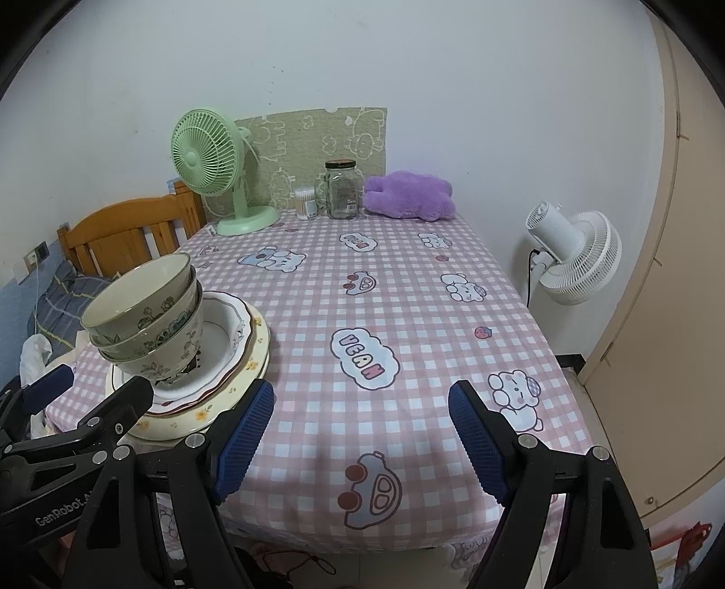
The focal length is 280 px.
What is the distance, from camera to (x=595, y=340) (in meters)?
1.012

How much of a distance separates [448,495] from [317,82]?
0.824m

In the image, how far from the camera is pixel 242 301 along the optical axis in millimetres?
294

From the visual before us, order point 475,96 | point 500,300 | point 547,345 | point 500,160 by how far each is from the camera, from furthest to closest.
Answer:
point 500,160 → point 475,96 → point 500,300 → point 547,345

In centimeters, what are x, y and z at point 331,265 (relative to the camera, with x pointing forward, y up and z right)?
(46.8, 7.7, -5.0)

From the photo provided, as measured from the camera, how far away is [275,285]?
420 mm

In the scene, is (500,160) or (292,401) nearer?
(292,401)

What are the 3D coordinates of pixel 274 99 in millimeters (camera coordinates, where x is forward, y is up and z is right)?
(552, 554, -224)

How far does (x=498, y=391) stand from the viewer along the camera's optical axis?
258 mm

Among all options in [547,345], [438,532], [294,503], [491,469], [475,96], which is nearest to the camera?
[491,469]

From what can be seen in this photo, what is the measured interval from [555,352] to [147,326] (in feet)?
4.714

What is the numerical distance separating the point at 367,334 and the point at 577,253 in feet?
2.007

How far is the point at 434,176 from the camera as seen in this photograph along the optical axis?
0.628 metres

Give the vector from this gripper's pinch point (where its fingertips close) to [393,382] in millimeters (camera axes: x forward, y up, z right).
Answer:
(147, -36, 33)

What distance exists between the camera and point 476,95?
0.521 m

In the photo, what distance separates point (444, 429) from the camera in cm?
22.9

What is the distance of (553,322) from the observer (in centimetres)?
97.6

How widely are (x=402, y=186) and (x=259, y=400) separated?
63.1 centimetres

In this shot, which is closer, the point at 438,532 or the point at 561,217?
the point at 438,532

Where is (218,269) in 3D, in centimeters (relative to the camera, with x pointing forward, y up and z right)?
(47.5, 7.7, -26.7)

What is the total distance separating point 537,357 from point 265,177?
2.502ft

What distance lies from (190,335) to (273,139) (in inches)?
25.22

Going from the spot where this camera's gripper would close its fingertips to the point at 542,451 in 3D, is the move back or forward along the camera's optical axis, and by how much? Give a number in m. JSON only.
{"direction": "back", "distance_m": 0.066}

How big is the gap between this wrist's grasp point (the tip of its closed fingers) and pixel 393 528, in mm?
132

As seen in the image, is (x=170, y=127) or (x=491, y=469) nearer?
(x=491, y=469)

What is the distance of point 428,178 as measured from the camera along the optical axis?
0.620 m

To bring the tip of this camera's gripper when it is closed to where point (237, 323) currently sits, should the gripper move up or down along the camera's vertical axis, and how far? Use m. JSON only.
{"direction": "up", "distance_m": 0.023}
